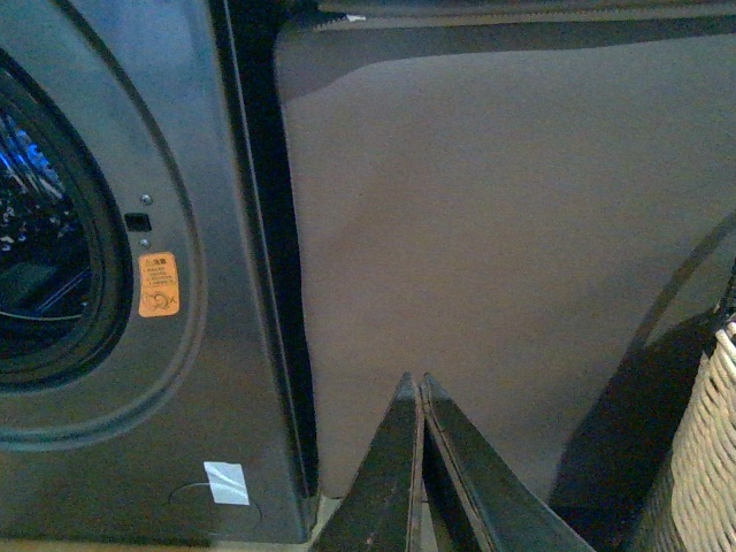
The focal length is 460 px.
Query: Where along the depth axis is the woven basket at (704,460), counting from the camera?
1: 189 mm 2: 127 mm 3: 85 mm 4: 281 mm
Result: 4: 281 mm
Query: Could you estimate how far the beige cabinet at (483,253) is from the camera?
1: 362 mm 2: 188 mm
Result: 1: 362 mm
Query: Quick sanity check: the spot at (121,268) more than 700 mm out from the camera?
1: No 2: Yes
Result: 1: No
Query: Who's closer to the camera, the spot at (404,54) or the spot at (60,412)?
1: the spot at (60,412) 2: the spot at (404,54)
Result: 2: the spot at (404,54)
